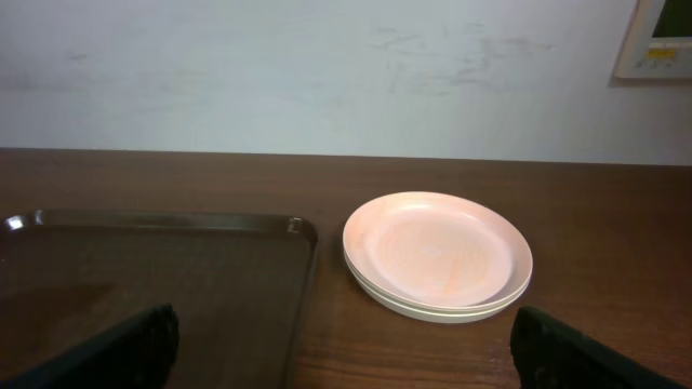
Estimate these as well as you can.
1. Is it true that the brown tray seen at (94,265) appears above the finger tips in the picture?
Yes.
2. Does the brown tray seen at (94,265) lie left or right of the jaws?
Left.
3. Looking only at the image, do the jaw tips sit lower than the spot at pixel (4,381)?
No.
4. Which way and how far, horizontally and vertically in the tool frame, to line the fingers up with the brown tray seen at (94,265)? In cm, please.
27.0 centimeters to the left and 15.6 centimeters down.
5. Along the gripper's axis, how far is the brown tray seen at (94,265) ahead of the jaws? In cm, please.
23.6 centimeters.
